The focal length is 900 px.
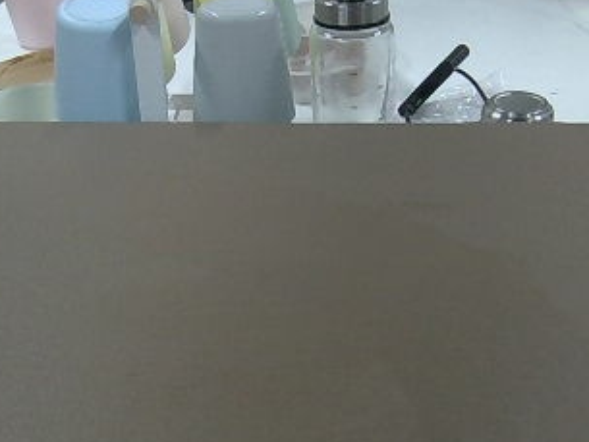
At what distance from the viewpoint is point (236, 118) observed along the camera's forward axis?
62.0cm

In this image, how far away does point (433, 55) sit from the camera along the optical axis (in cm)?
97.2

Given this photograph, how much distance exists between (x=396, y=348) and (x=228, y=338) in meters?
0.074

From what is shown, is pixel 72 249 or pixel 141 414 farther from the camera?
pixel 72 249

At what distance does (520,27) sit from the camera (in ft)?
3.389

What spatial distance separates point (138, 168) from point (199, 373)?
0.196 metres

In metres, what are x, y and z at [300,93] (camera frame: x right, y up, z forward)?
(0.005, 0.103, 0.726)

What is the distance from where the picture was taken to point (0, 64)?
0.957 metres

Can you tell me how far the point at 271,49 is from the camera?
0.614 meters

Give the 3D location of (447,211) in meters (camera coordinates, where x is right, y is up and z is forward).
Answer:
(0.082, 0.005, 0.484)

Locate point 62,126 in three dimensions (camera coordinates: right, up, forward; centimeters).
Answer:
(-15.3, 6.2, 59.2)

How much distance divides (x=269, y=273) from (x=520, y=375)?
132mm

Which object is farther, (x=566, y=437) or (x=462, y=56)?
(x=462, y=56)

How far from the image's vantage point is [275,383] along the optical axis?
0.370m

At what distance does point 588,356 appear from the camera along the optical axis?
0.378 metres

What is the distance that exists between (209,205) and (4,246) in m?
0.111

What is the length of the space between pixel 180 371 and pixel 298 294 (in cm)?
7.3

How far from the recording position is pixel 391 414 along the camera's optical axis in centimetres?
35.2

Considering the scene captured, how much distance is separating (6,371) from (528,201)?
0.926ft

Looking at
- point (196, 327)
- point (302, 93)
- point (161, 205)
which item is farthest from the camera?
point (302, 93)

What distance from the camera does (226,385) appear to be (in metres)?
0.369

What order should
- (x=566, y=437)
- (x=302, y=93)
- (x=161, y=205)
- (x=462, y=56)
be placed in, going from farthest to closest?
(x=462, y=56) → (x=302, y=93) → (x=161, y=205) → (x=566, y=437)

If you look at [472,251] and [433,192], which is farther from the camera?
[433,192]
